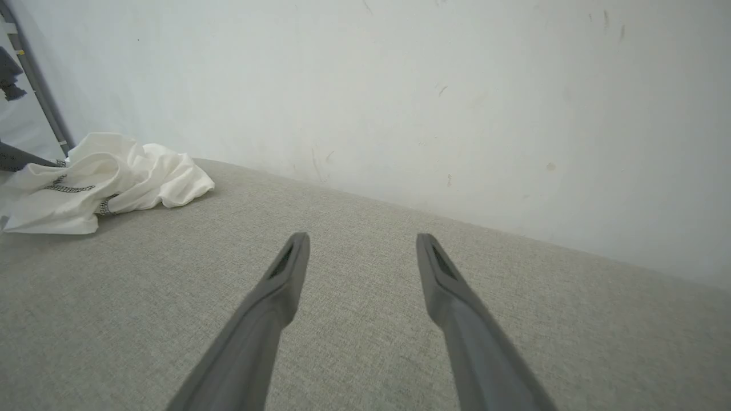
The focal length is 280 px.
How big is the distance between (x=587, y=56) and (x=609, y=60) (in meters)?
0.020

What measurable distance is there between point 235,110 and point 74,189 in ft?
1.263

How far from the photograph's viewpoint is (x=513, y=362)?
57 mm

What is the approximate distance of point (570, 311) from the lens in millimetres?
187

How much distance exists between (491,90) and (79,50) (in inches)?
48.84

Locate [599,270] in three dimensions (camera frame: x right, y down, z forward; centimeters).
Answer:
(19.4, 5.5, 22.6)

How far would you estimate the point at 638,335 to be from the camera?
0.553 feet

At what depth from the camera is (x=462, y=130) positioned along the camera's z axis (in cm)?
37.6

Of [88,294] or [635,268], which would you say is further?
[635,268]

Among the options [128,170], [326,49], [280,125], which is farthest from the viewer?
[280,125]

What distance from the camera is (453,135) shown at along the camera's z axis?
0.385 metres

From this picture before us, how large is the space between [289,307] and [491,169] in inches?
14.25

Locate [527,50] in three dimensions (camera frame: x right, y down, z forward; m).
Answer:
(0.179, -0.168, 0.302)

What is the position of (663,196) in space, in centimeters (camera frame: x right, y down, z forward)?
(32.7, -0.8, 29.3)

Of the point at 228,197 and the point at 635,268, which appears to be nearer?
the point at 635,268

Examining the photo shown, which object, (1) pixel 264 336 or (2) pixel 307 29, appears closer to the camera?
(1) pixel 264 336

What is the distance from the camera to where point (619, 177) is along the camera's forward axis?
307 millimetres

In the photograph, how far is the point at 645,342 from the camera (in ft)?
0.537

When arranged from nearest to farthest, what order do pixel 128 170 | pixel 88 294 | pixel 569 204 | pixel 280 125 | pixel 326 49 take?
pixel 88 294
pixel 128 170
pixel 569 204
pixel 326 49
pixel 280 125

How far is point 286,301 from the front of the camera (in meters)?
0.083

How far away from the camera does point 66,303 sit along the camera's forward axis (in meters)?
0.190

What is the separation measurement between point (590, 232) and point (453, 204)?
0.174 m

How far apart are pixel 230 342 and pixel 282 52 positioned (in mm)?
509
